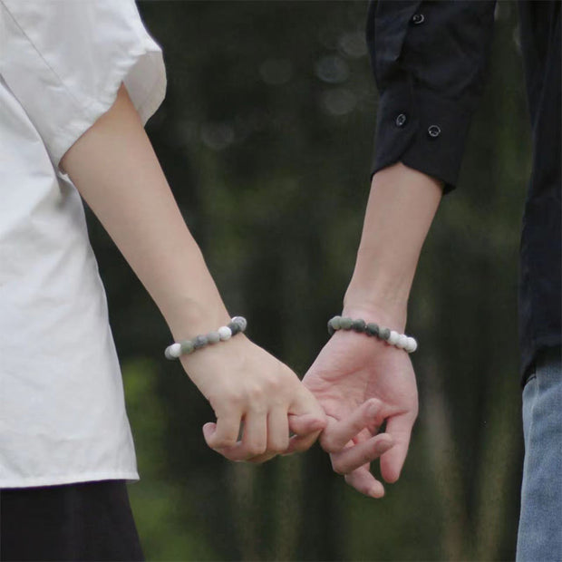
the beaded bracelet at pixel <373, 332> distance from viewpoint	150 centimeters.
the point at <11, 313> depth from viewpoint	114 centimeters.
the point at <49, 401> depth (from camera)	114 centimeters.
the point at <361, 340> depth from viewpoint	150 centimeters.
3D dist the beaded bracelet at pixel <373, 332> to the point at <555, 276>	19 centimeters.
